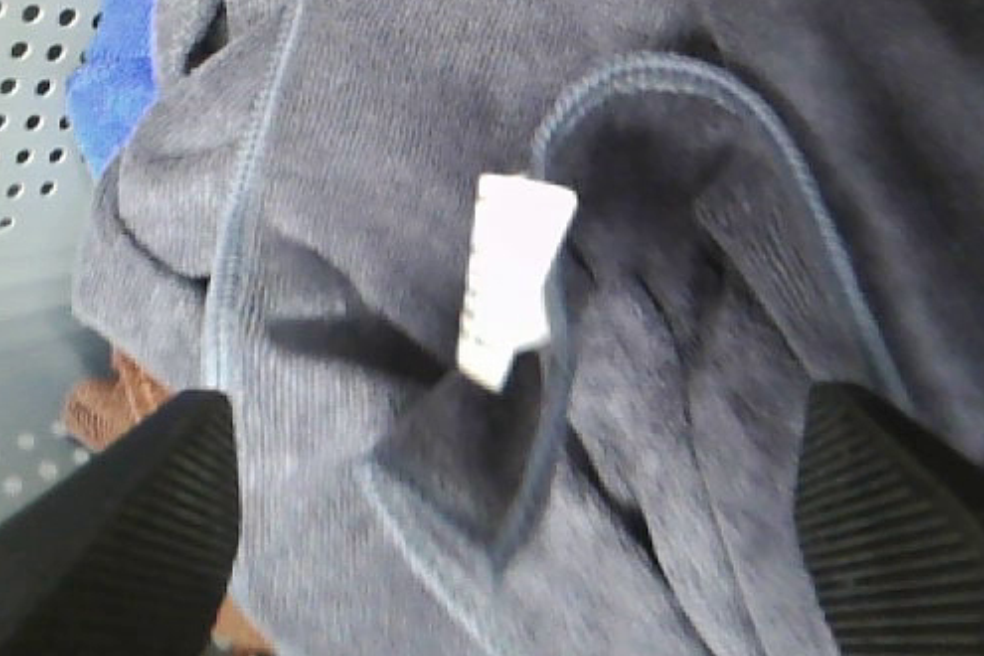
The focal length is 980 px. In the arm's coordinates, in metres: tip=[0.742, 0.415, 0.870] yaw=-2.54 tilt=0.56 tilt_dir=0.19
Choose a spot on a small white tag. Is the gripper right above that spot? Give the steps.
Small white tag: at (511, 271)
Going straight down, the gripper lands at: (688, 331)
Gap right in the picture ≈ -0.008 m
Gap up in the picture ≈ 0.020 m
Picture right, in the arm's axes = (cos(yaw), sin(yaw)) = (cos(-2.54), sin(-2.54)) = (-0.824, -0.566)
Picture up, in the arm's axes = (-sin(yaw), cos(yaw)) = (0.566, -0.824)
Move = gap right * picture right + gap up * picture up = -0.008 * (-0.824, -0.566) + 0.020 * (0.566, -0.824) = (0.018, -0.012) m
Target = tip + move = (0.742, 0.415) + (0.018, -0.012) = (0.760, 0.403) m
Distance to move = sqrt(0.018^2 + (-0.012)^2) = 0.022 m
Lined up (within 0.02 m)? 0.022 >= 0.02, so no
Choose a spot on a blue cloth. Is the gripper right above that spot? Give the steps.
Blue cloth: at (122, 56)
Going straight down, the gripper lands at: (688, 331)
Gap right in the picture ≈ -0.159 m
Gap up in the picture ≈ 0.045 m
Picture right, in the arm's axes = (cos(yaw), sin(yaw)) = (cos(-2.54), sin(-2.54)) = (-0.824, -0.566)
Picture up, in the arm's axes = (-sin(yaw), cos(yaw)) = (0.566, -0.824)
Move = gap right * picture right + gap up * picture up = -0.159 * (-0.824, -0.566) + 0.045 * (0.566, -0.824) = (0.156, 0.053) m
Target = tip + move = (0.742, 0.415) + (0.156, 0.053) = (0.898, 0.468) m
Distance to move = sqrt(0.156^2 + 0.053^2) = 0.165 m
Lined up (within 0.02 m)? 0.165 >= 0.02, so no
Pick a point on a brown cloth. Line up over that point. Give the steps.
Brown cloth: at (114, 404)
Going straight down, the gripper lands at: (688, 331)
Gap right in the picture ≈ -0.139 m
Gap up in the picture ≈ -0.038 m
Picture right, in the arm's axes = (cos(yaw), sin(yaw)) = (cos(-2.54), sin(-2.54)) = (-0.824, -0.566)
Picture up, in the arm's axes = (-sin(yaw), cos(yaw)) = (0.566, -0.824)
Move = gap right * picture right + gap up * picture up = -0.139 * (-0.824, -0.566) + (-0.038) * (0.566, -0.824) = (0.093, 0.110) m
Target = tip + move = (0.742, 0.415) + (0.093, 0.110) = (0.835, 0.525) m
Distance to move = sqrt(0.093^2 + 0.110^2) = 0.144 m
Already lined up (within 0.02 m)? 0.144 >= 0.02, so no
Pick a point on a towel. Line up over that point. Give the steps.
Towel: at (478, 26)
Going straight down, the gripper lands at: (688, 331)
Gap right in the picture ≈ -0.051 m
Gap up in the picture ≈ 0.055 m
Picture right, in the arm's axes = (cos(yaw), sin(yaw)) = (cos(-2.54), sin(-2.54)) = (-0.824, -0.566)
Picture up, in the arm's axes = (-sin(yaw), cos(yaw)) = (0.566, -0.824)
Move = gap right * picture right + gap up * picture up = -0.051 * (-0.824, -0.566) + 0.055 * (0.566, -0.824) = (0.073, -0.016) m
Target = tip + move = (0.742, 0.415) + (0.073, -0.016) = (0.815, 0.399) m
Distance to move = sqrt(0.073^2 + (-0.016)^2) = 0.075 m
Already lined up (within 0.02 m)? 0.075 >= 0.02, so no
